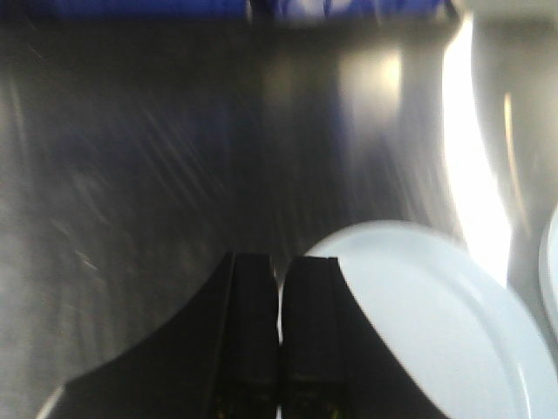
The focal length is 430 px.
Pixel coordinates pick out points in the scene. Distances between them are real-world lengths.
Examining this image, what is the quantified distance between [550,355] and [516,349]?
0.086ft

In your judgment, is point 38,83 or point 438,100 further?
point 438,100

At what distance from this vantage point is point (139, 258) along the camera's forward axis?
266 mm

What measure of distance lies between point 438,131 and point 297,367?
0.315 metres

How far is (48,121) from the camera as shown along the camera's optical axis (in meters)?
0.294

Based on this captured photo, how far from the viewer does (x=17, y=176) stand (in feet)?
0.895

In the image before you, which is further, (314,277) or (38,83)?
(38,83)

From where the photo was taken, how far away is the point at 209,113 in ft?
1.077

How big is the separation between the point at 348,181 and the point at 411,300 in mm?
97

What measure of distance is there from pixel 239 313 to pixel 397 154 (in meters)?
0.283

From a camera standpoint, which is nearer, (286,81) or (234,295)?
(234,295)

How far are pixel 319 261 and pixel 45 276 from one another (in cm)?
20.2

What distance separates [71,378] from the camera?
0.235 metres

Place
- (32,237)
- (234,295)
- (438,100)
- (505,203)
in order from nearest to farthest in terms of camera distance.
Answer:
(234,295)
(32,237)
(505,203)
(438,100)

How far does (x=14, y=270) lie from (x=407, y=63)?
1.095 ft

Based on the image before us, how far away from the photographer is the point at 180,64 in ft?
1.121

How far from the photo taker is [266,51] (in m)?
0.374

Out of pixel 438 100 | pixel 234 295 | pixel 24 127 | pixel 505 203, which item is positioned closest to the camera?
pixel 234 295

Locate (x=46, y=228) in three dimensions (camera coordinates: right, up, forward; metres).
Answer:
(-0.132, -0.025, 0.262)

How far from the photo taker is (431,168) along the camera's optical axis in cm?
33.3

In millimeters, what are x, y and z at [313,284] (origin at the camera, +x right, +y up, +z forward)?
(10, -22, 97)

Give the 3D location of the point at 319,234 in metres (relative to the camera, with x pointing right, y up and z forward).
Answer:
(0.037, -0.033, 0.301)

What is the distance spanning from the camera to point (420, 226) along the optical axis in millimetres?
311
